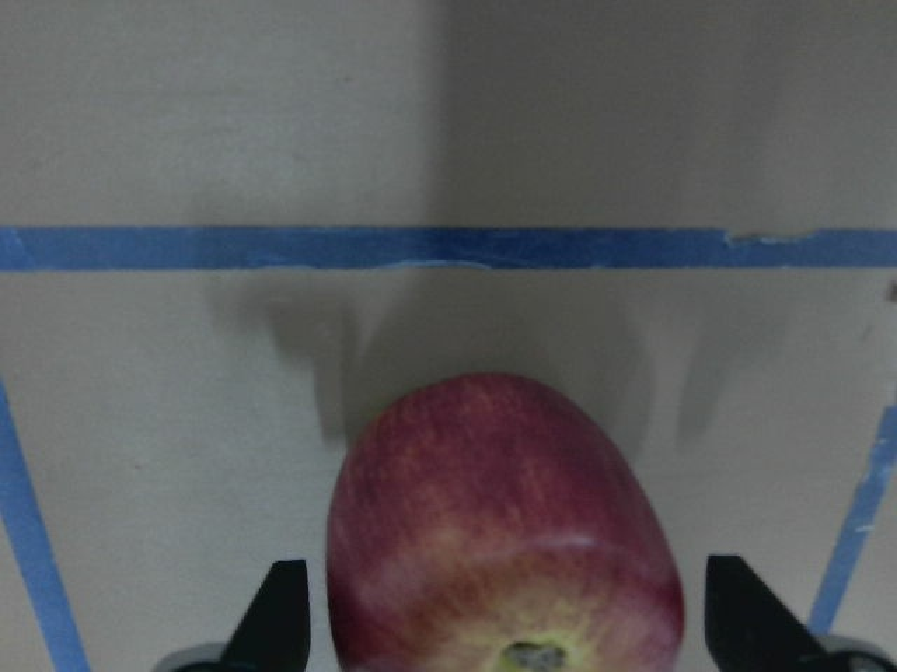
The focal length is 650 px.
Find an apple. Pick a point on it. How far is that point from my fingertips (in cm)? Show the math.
Where the fingertips would meet: at (502, 571), depth ≈ 16.0 cm
Apple: at (496, 545), depth ≈ 11.1 cm
Forward = object depth - fingertip depth = 11.1 - 16.0 = -4.9 cm
Right of the fingertips ≈ -0.5 cm
Down from the fingertips ≈ -2.2 cm
Total distance = √(forward² + right² + down²) = √((-4.9)² + (-0.5)² + (-2.2)²) = 5.4 cm
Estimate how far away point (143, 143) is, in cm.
13.1
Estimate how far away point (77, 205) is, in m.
0.135
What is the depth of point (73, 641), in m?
0.188
